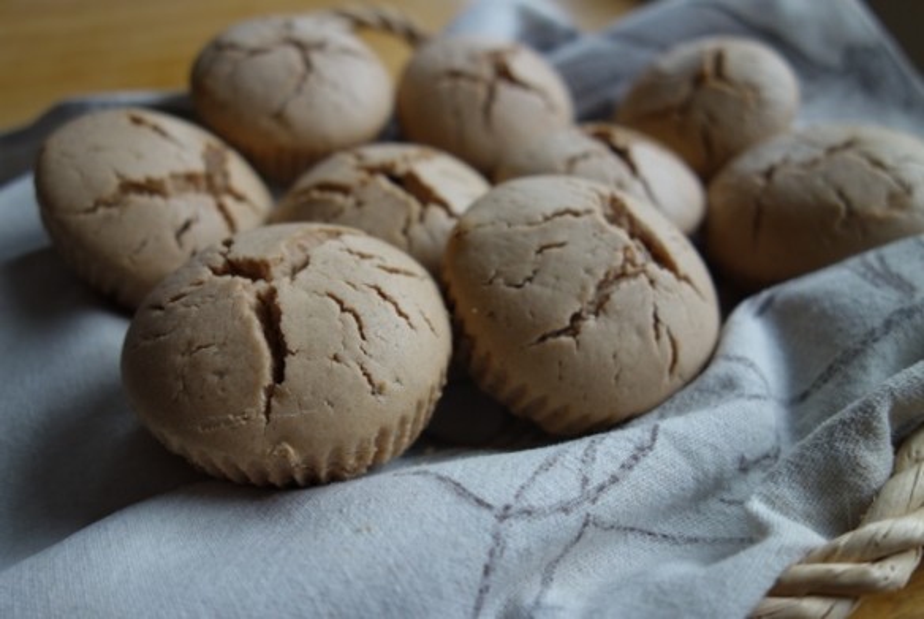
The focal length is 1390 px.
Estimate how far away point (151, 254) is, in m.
0.338
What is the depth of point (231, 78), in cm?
38.4
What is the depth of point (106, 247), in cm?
33.6
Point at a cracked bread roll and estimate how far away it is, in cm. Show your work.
Location: (290, 356)
Opposite edges: (125, 379), (448, 331)
Span in the image = sqrt((448 - 125)^2 + (379 - 331)^2) = 327 px
Physical span ≈ 6.9 cm
Depth = focal length * physical span / span in the image = 1390 * 6.9 / 327 = 29.3 cm
